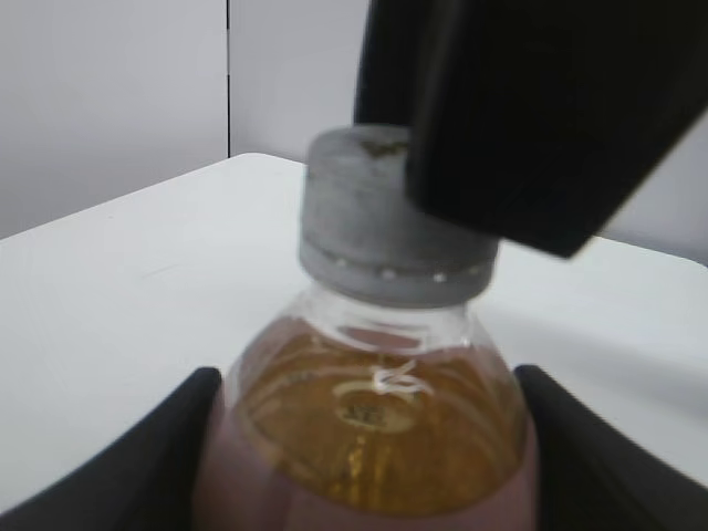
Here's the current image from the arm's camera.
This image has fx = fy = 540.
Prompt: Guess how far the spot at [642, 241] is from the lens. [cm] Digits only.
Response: 52.2

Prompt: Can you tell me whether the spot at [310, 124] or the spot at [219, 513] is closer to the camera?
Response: spot at [219, 513]

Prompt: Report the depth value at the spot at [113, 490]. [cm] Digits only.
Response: 7.6

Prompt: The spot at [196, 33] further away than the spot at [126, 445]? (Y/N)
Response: Y

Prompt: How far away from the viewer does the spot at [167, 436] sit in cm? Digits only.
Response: 9.0

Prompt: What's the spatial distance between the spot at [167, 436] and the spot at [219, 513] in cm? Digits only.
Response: 1.5

